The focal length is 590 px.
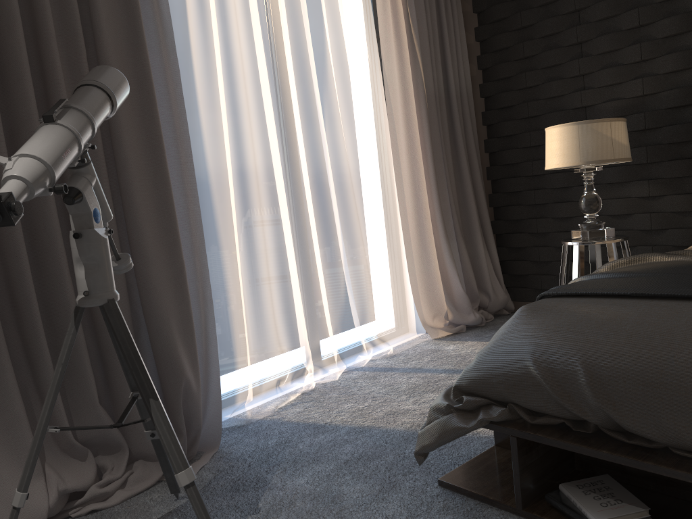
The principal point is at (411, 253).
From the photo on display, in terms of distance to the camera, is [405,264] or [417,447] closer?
[417,447]

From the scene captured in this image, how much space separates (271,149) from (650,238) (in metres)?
2.30

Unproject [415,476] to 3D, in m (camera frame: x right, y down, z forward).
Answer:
(0.01, 0.75, 2.00)

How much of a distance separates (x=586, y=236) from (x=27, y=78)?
8.56ft

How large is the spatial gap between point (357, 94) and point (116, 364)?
2.08 meters

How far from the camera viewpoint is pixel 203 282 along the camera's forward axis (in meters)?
2.47

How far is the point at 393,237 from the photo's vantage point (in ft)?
12.2

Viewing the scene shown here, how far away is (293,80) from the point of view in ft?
9.77

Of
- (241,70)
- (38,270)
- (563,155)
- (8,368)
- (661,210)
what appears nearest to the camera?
(8,368)

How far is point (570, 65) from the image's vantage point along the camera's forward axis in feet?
12.5

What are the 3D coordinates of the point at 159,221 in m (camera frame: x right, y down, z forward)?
(-0.96, -0.12, 2.27)

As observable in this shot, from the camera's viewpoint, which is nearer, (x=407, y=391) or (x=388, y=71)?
(x=407, y=391)

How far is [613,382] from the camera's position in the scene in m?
1.49

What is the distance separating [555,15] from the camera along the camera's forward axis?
12.6ft

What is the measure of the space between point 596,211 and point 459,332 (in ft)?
4.05

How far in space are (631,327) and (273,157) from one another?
6.32 ft

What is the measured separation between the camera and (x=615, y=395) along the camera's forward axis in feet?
4.86

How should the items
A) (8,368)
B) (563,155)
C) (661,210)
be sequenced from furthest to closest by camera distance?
(661,210), (563,155), (8,368)

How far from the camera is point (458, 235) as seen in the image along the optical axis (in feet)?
13.3

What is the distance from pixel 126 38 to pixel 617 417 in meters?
2.15

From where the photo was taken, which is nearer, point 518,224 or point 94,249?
point 94,249

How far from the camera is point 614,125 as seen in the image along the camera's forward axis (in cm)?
308

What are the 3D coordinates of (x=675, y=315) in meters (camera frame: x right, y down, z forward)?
(0.67, 0.16, 1.51)
